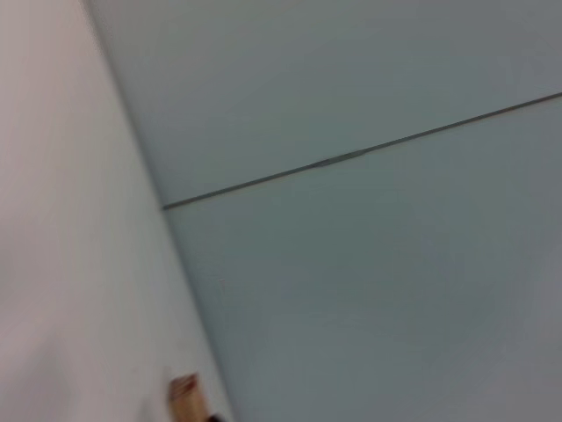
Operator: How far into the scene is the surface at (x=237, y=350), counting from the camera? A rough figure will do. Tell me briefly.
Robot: 0.55 meters.
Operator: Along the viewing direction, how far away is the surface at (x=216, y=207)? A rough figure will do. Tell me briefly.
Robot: Roughly 0.53 meters from the viewpoint.
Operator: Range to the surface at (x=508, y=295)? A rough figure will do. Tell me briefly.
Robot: Around 0.56 meters.
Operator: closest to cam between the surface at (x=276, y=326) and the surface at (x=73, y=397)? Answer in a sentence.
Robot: The nearer one is the surface at (x=73, y=397).
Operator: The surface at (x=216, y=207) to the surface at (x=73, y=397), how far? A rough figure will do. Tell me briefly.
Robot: About 0.33 meters.
